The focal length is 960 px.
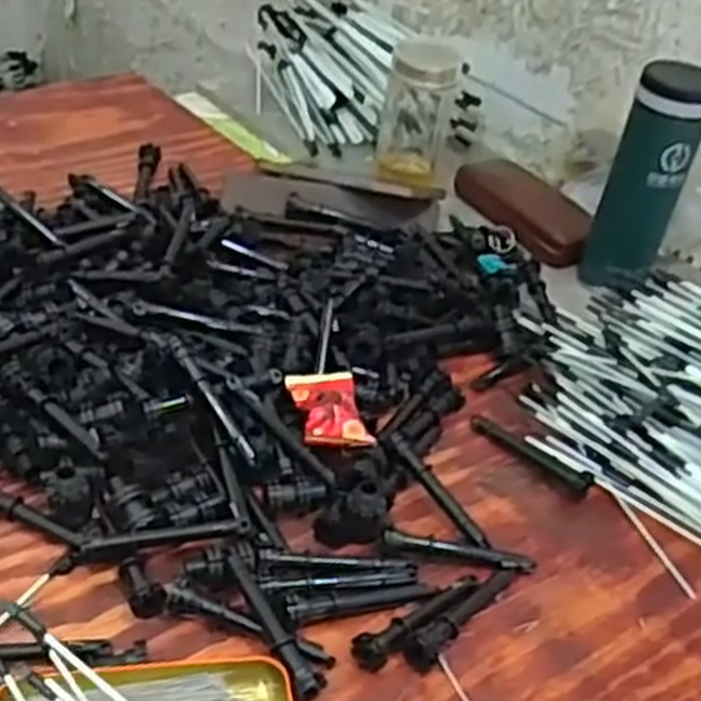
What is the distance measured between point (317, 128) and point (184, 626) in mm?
654

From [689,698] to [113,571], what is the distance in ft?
1.090

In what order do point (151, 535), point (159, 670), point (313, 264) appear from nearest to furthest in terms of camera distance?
point (159, 670) < point (151, 535) < point (313, 264)

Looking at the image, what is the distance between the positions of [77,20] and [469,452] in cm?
141.8

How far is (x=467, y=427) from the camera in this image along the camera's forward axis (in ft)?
2.268

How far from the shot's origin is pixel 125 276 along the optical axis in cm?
73.8

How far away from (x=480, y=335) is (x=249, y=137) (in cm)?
45.4

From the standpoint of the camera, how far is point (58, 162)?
37.36 inches

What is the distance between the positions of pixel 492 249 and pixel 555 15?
0.275m

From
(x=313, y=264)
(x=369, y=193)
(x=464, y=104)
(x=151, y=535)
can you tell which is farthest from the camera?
(x=464, y=104)

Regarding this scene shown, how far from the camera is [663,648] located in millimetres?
552

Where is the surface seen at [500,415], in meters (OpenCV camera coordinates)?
(0.108, 0.048, 0.700)

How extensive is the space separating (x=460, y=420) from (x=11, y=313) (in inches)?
12.82

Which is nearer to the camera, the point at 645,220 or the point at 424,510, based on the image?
the point at 424,510

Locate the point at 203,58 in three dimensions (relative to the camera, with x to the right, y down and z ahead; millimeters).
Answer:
(-225, -438, 1527)

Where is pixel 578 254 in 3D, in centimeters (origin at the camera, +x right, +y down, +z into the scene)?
(20.5, -8.4, 89.6)

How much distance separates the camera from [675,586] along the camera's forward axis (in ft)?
1.946

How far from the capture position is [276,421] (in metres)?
0.611

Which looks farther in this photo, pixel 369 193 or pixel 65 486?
pixel 369 193

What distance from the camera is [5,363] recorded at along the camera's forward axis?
2.062 feet

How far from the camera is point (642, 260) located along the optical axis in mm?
867

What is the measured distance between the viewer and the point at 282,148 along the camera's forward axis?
105.5cm

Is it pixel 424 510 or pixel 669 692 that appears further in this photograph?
pixel 424 510
